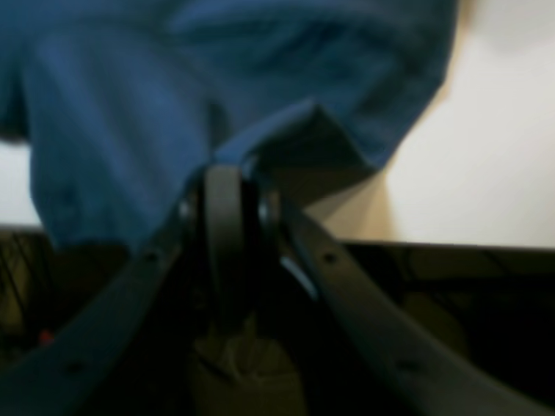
The surface at (7, 133) closer than the surface at (451, 16)?
Answer: yes
Report the depth value at the surface at (52, 226). [cm]
Answer: 15.5
how far away is the surface at (546, 24) from the camera in this shot
[cm]
Answer: 23.0
How far is the surface at (470, 185) from where the picture was taken (cm)?
Answer: 20.7
How far from the camera would you say the surface at (157, 282) is (cm)?
Answer: 7.6
Is the surface at (468, 156) more distant from the camera than 50 cm?
Answer: no
